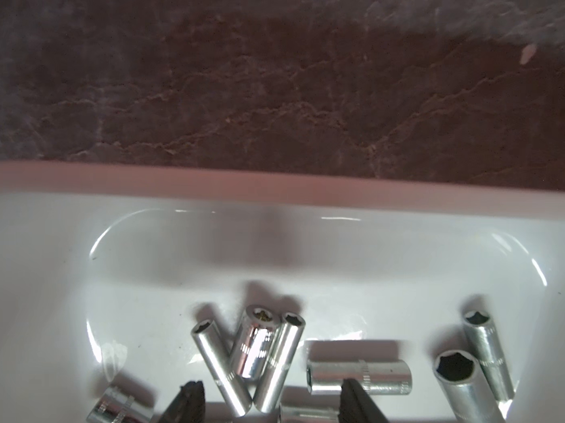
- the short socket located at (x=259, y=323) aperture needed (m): 0.016
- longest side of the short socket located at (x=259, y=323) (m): 0.032
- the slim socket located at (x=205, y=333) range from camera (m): 0.125
